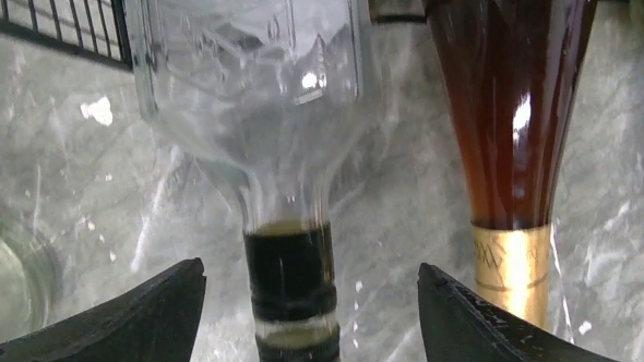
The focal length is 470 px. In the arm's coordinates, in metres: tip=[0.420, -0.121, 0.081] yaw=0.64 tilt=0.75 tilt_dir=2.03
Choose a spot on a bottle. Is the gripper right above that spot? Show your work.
Bottle: at (509, 1)
Where the gripper would land: (310, 273)
Error right in the image: about 0.064 m
Error up in the image: about 0.086 m
Image right, in the arm's axes = (cos(yaw), sin(yaw)) = (cos(0.64), sin(0.64)) = (0.802, 0.597)
Image up, in the arm's axes = (-sin(yaw), cos(yaw)) = (-0.597, 0.802)
Move = error right * image right + error up * image up = 0.064 * (0.802, 0.597) + 0.086 * (-0.597, 0.802) = (0.000, 0.107) m
Target = tip + move = (0.420, -0.121) + (0.000, 0.107) = (0.420, -0.014) m
Length of the move = sqrt(0.000^2 + 0.107^2) = 0.107 m
Lined up (within 0.02 m)? 0.107 >= 0.02, so no
